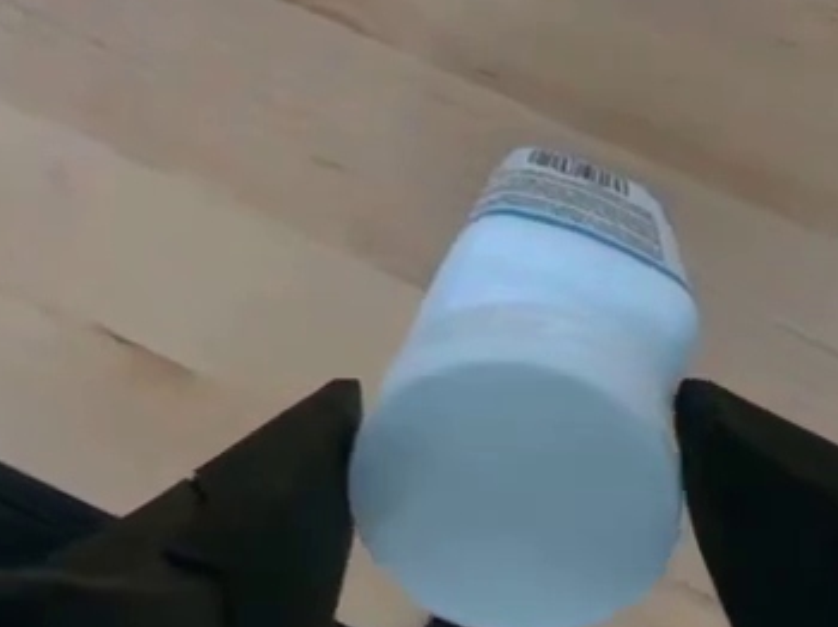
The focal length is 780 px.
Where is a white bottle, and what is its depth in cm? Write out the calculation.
Position in the image: (515, 494)
Edges: (408, 337), (678, 467)
Size in the image = √((678 − 408)² + (467 − 337)²) = 300 px
Physical size ≈ 3.4 cm
Depth = focal length × physical size / size in the image = 780 × 3.4 / 300 = 8.8 cm
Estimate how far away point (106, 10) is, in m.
0.165
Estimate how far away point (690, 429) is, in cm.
10.1
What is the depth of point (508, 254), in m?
0.102
